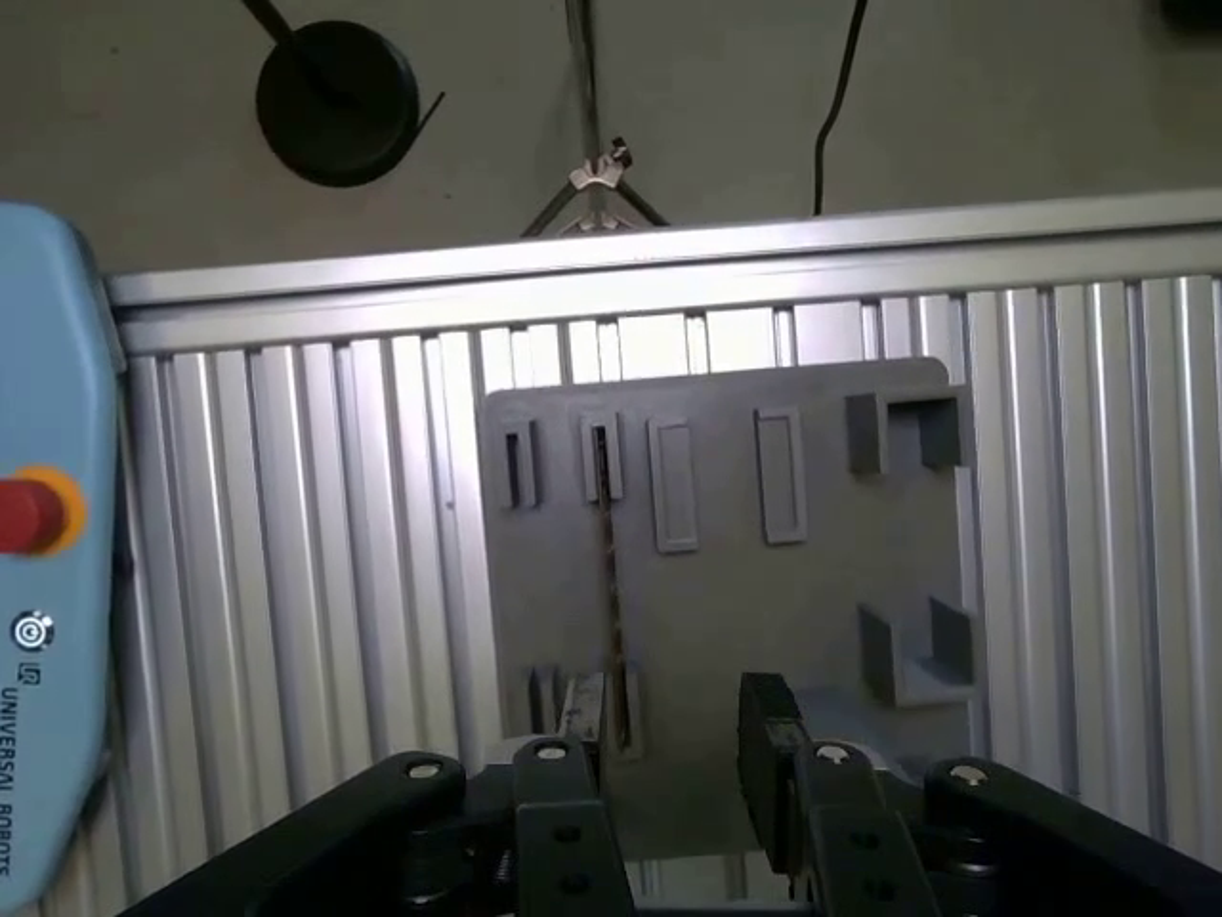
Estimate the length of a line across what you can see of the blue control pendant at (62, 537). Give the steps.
Physical size ~ 26.5 cm
Endpoints: (62, 220), (62, 854)
Size in pixels = 854 - 220 = 634 px
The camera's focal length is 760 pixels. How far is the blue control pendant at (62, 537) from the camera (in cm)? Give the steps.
Distance from the camera = focal length * physical size / size in pixels = 760 * 26.5 / 634 = 31.8 cm
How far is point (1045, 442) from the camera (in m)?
0.34
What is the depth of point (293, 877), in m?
0.08
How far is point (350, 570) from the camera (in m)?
0.34
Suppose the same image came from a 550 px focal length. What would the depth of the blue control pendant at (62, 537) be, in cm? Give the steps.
Distance from the camera = focal length * physical size / size in pixels = 550 * 26.5 / 634 = 23.0 cm
